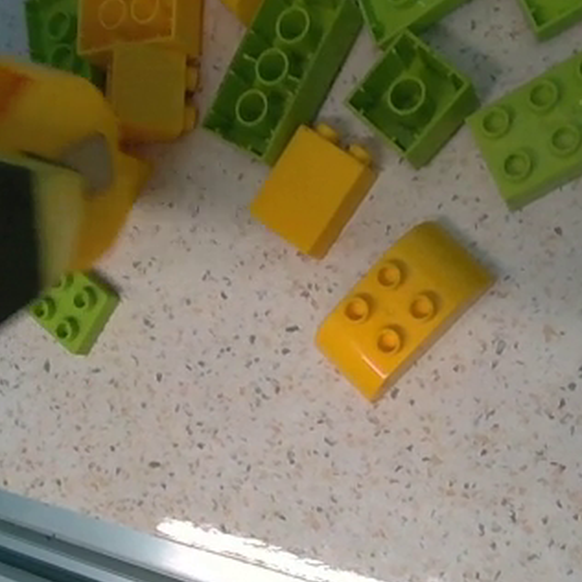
Give me the longest visible dimension of the orange four-stud brick. A rough figure will do. (Use "NOT_FOUND" if it's out of view.)
6 centimetres or so.
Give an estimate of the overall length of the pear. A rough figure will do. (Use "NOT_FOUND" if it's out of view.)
NOT_FOUND
